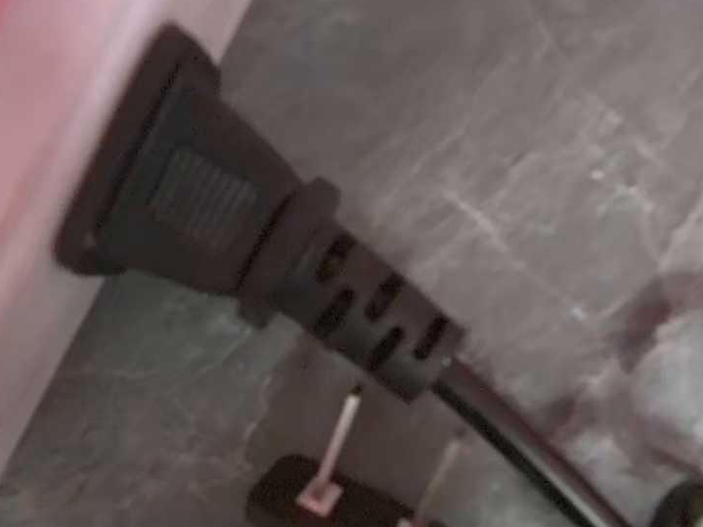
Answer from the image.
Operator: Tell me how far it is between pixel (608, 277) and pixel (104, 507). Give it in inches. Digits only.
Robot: 3.1
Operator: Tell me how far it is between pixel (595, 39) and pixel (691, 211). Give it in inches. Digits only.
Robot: 1.0
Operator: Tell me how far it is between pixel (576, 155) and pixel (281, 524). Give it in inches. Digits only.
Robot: 2.4
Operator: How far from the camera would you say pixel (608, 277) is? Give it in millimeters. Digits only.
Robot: 96
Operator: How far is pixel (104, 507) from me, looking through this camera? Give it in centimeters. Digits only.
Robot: 9.2
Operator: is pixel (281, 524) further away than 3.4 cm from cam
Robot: yep
